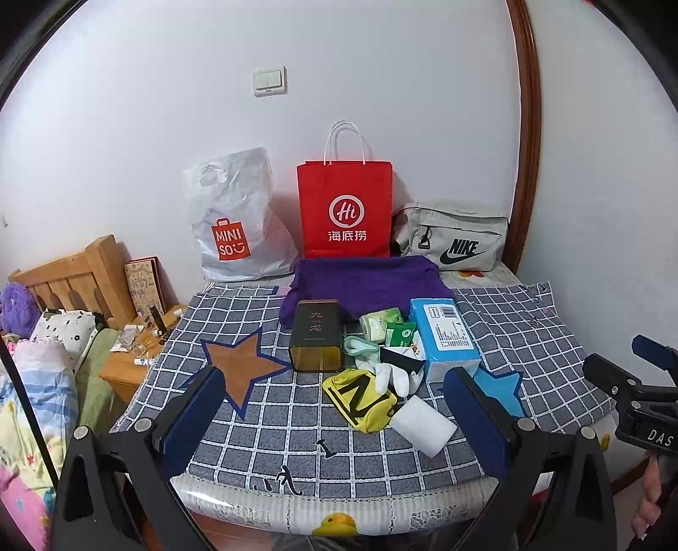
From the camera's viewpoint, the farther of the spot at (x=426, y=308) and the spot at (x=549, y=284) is the spot at (x=549, y=284).
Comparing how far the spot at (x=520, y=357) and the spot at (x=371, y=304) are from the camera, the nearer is the spot at (x=520, y=357).
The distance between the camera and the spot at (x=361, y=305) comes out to 55 cm.
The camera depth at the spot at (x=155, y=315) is 68 cm.
